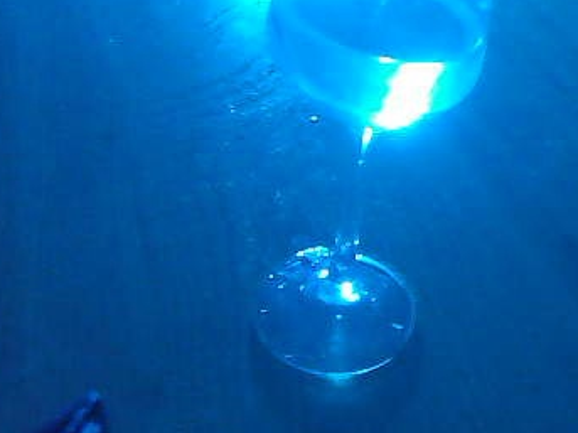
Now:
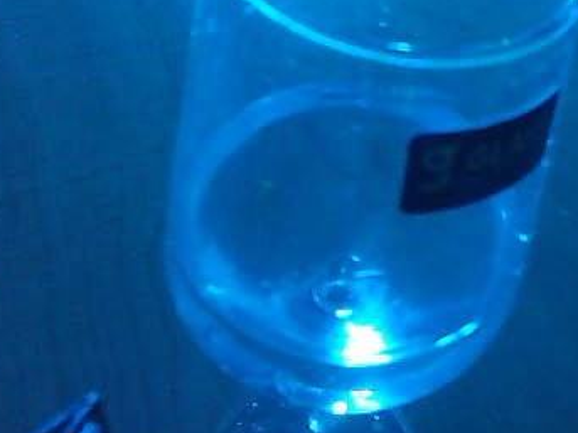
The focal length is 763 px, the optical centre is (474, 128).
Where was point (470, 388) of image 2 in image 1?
[458, 270]
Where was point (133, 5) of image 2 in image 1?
[203, 28]
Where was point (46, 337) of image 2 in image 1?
[138, 218]
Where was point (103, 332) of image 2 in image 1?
[180, 217]
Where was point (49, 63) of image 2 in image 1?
[140, 58]
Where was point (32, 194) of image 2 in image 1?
[128, 134]
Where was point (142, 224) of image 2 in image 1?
[209, 158]
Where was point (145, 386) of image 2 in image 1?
[211, 251]
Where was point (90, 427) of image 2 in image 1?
on the gripper
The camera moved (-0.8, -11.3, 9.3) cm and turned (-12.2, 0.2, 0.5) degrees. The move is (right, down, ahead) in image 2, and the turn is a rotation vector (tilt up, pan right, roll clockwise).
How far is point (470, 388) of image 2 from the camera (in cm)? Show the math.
Same point in image 1: (458, 270)
Lens distortion: small
Without the rotation = (458, 270) rotated by (12.2, -0.2, -0.5) degrees = (456, 106)
Shift in y = 106 - 388 = -282 px
Pixels from centre = 106 - 128 = -22 px
Depth = (focal length * move down - pixels from centre * move ahead) / shift = (763 * (-11.3) - (-22) * 9.3) / (-282) = (-8621.9 - (-204.6)) / (-282) = -8417.3 / (-282) = 29.8 cm
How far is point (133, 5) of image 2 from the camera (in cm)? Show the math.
Same point in image 1: (203, 28)
Lens distortion: small
Without the rotation = (203, 28) rotated by (12.2, -0.2, -0.5) degrees = (184, -142)
Shift in y = -142 - 5 = -147 px
Pixels from centre = -142 - 128 = -270 px
Depth = (focal length * move down - pixels from centre * move ahead) / shift = (763 * (-11.3) - (-270) * 9.3) / (-147) = (-8621.9 - (-2511)) / (-147) = -6110.9 / (-147) = 41.6 cm
